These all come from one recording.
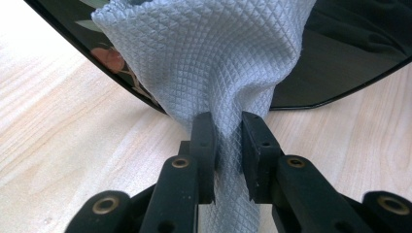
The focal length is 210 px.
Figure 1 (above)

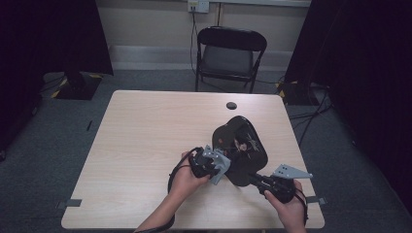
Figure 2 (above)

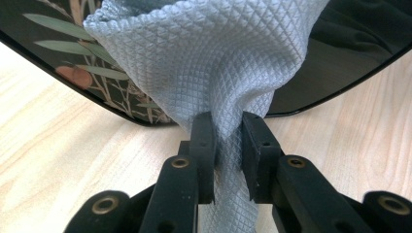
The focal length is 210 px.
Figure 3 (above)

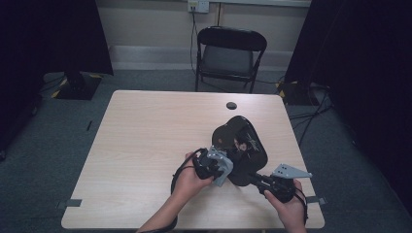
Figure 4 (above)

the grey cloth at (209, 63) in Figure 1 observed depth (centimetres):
9
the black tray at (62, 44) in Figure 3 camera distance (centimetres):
8
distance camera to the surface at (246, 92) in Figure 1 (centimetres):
9
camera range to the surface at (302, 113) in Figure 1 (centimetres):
15
